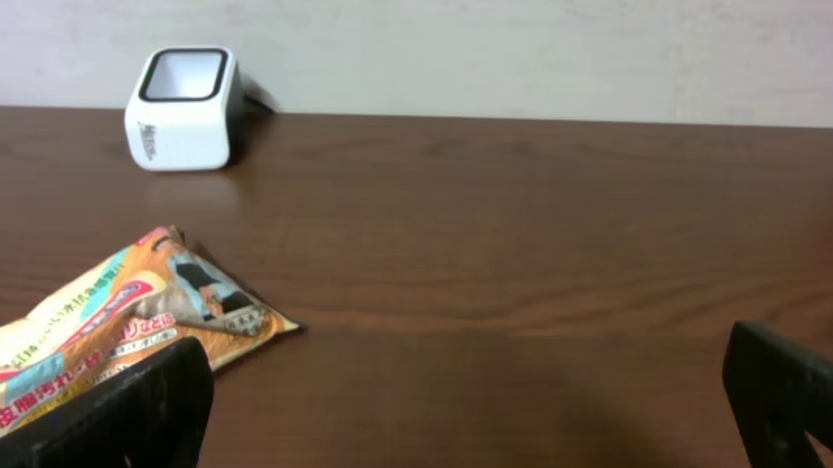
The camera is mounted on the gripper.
In this image, how far are the gripper's fingertips from the snack bag near (156, 296)? Answer: 252 mm
